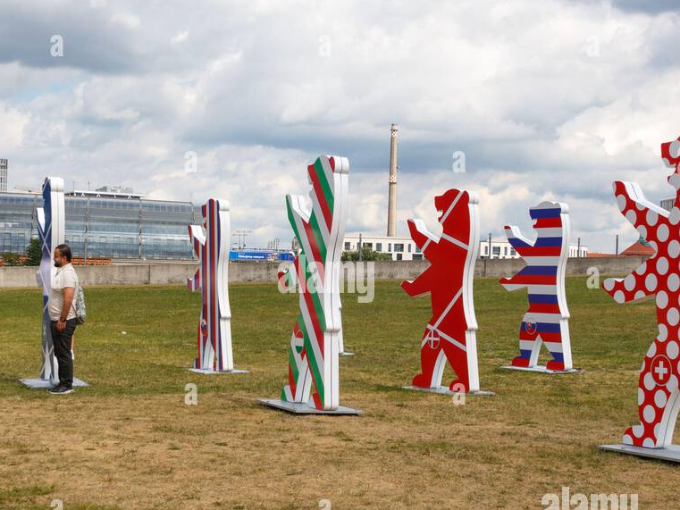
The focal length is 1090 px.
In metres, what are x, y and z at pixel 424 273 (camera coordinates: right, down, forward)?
(1.20, 0.27, 15.43)

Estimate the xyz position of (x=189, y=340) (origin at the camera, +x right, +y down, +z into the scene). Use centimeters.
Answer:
(-326, 186, 2358)

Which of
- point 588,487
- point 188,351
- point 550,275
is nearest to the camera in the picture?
point 588,487

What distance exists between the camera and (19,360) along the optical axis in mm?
19118

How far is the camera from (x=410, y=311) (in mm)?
32581

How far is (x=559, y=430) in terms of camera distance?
1180 cm

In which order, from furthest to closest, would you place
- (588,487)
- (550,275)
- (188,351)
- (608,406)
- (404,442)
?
(188,351) > (550,275) > (608,406) > (404,442) > (588,487)

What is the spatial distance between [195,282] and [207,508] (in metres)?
10.9

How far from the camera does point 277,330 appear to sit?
2661cm

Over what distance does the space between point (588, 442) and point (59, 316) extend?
24.3 ft

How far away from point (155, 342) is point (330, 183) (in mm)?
11617

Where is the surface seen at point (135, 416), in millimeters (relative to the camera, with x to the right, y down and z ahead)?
(-2369, 1870, 12522)

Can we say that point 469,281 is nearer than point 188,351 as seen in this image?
Yes

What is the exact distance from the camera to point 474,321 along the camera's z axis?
14.7 meters

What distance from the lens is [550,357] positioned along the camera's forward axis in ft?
63.3

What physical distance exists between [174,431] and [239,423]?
3.02ft

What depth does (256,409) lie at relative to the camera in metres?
13.3

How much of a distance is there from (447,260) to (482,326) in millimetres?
12029

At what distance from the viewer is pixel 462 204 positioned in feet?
48.8

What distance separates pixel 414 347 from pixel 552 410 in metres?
8.36

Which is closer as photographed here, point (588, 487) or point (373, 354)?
point (588, 487)

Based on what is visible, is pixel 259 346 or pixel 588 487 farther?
pixel 259 346

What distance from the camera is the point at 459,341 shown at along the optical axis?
14.7m
